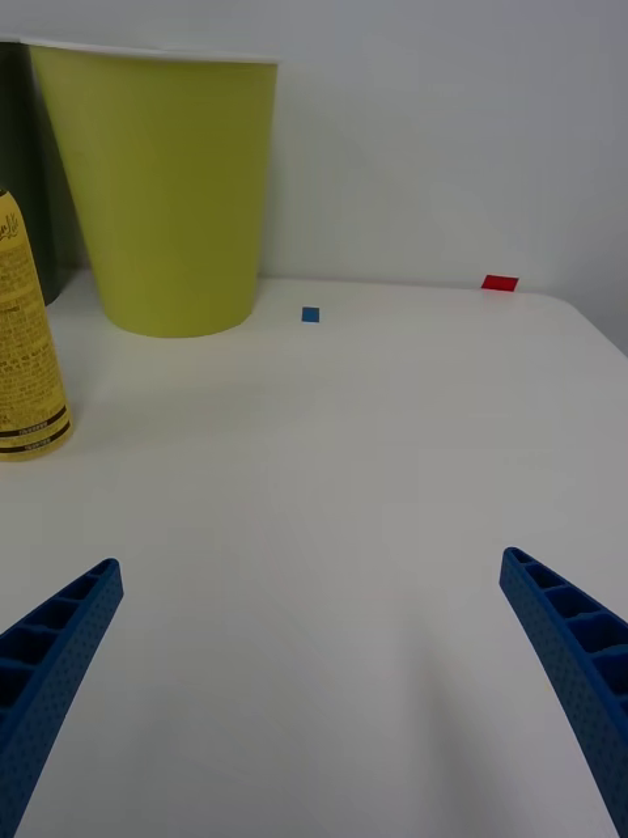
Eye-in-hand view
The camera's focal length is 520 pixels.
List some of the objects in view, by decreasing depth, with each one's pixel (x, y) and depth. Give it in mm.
red tape piece: [493, 283], 658 mm
blue square sticker: [309, 314], 562 mm
yellow-green bucket: [165, 156], 389 mm

